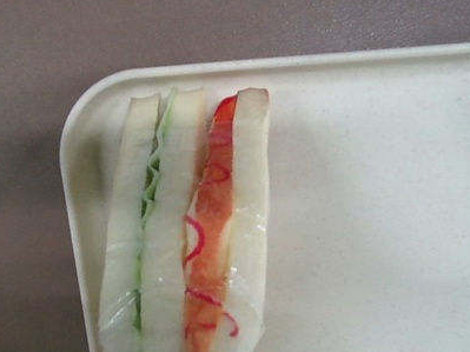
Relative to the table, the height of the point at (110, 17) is 0.0 centimetres.
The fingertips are 3.8 centimetres off the table.
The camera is 18.2 centimetres above the table.
